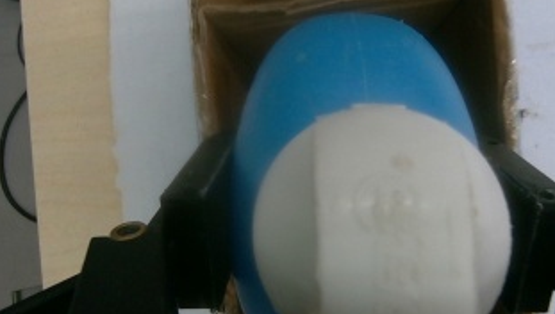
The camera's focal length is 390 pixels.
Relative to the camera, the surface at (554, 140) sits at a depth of 25.7cm.
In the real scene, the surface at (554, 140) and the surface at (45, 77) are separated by 39.7cm, point to point.
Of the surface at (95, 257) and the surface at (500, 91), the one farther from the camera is the surface at (500, 91).
